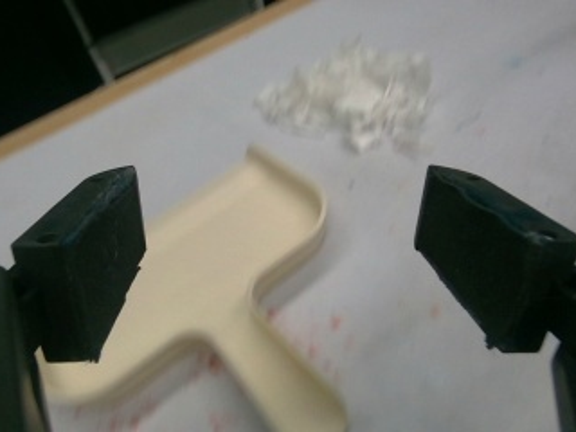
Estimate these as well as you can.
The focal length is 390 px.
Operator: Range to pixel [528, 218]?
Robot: 8.2 cm.
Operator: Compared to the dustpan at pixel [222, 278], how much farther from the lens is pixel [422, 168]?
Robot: 3.5 cm.
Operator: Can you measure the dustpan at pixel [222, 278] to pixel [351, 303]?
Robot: 7.0 cm.
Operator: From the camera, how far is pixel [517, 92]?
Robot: 28.4 cm.
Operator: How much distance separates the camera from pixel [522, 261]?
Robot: 7.7 cm.
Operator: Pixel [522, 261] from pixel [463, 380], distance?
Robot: 10.6 cm.
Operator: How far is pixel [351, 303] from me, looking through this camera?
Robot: 19.2 cm.
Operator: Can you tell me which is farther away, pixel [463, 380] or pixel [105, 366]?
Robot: Pixel [105, 366].
